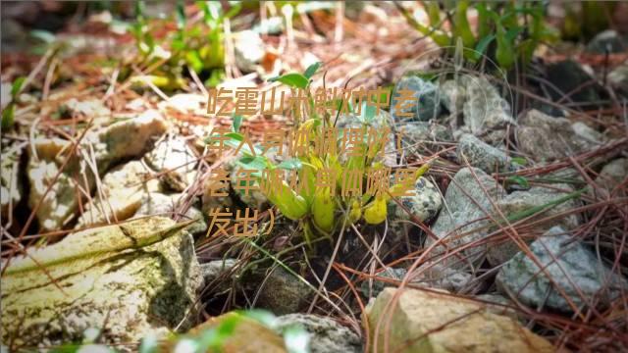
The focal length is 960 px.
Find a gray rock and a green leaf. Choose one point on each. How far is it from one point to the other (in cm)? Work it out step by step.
Gray rock: at (560, 273), depth ≈ 44.1 cm
Green leaf: at (292, 79), depth ≈ 47.7 cm
Difference in the image plane ≈ 15.4 cm
Depth difference = 47.7 − 44.1 = 3.6 cm
Straight-line distance = √(difference in the image plane² + depth difference²) = √(15.4² + 3.6²) = 15.8 cm
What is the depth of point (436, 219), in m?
0.496
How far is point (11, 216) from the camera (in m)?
0.570
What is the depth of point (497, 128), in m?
0.565
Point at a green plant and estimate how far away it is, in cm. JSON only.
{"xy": [314, 162], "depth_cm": 48.1}
